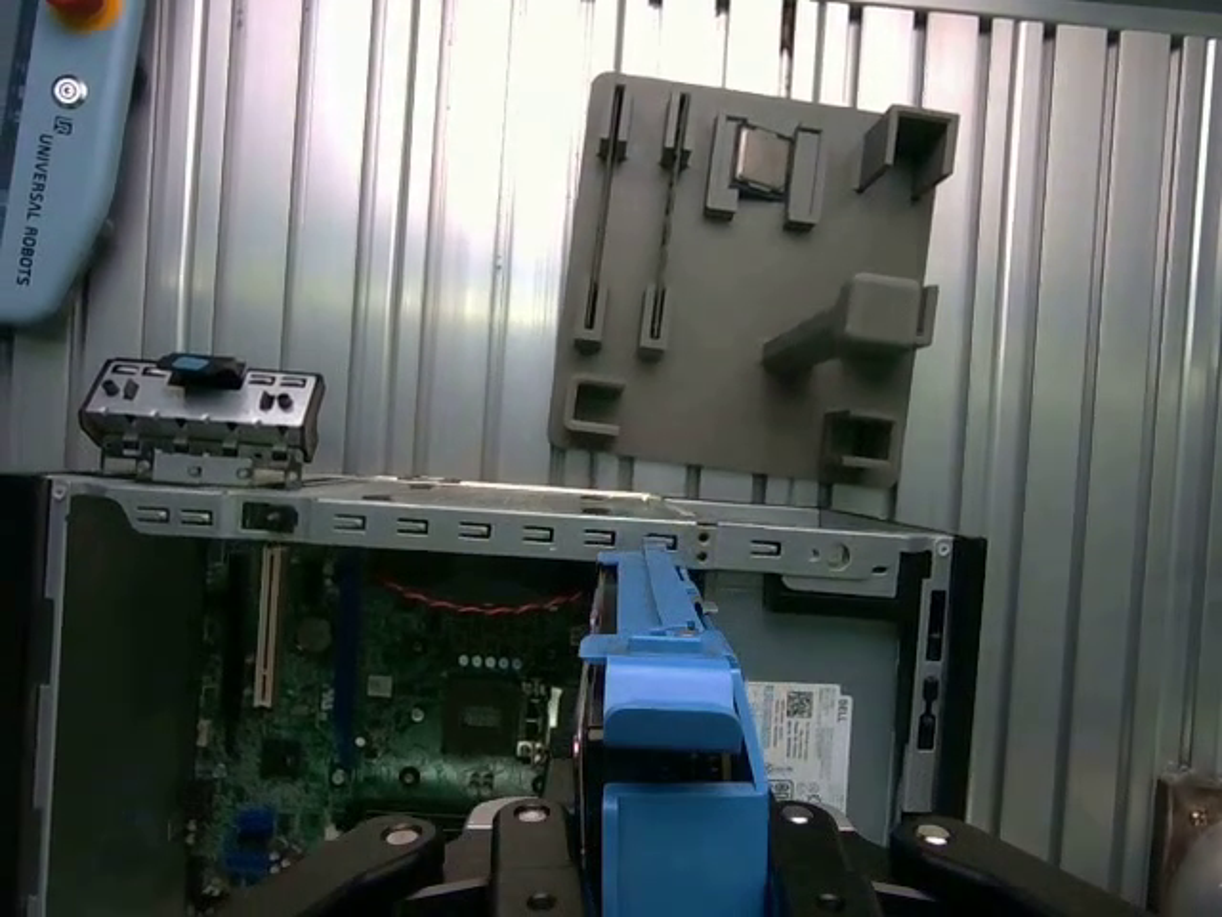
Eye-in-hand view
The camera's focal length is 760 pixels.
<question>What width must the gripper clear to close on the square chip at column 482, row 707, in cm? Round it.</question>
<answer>Maybe 4 cm.</answer>
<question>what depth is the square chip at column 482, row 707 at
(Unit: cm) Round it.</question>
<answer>It's roughly 42 cm from the lens.</answer>
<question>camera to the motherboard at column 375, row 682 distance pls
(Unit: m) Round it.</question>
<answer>Somewhere near 0.42 m.</answer>
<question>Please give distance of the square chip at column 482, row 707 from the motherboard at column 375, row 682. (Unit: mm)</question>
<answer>approx 61 mm</answer>
